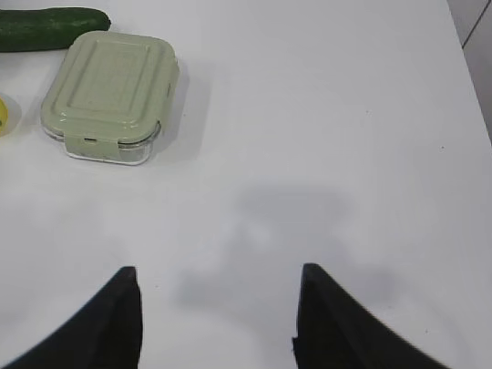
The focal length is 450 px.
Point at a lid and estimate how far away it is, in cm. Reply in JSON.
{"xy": [108, 97], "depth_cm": 39.6}
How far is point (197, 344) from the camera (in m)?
0.338
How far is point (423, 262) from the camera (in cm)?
38.9
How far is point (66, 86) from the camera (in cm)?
40.0
